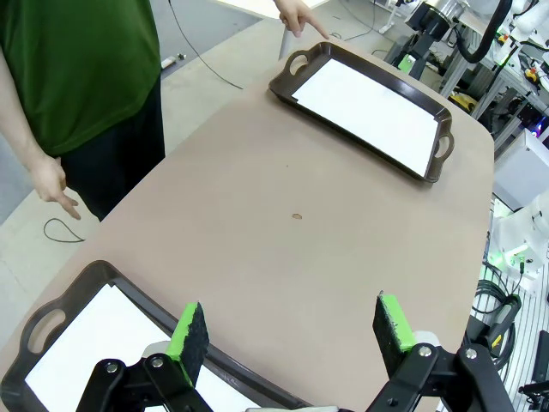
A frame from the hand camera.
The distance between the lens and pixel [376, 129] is 24.2 in.
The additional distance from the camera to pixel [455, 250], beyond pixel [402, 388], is 17.0 in.
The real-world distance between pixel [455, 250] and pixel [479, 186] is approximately 8.2 in.
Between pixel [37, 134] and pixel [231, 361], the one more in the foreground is pixel [231, 361].
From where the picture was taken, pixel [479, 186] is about 23.9 in away.
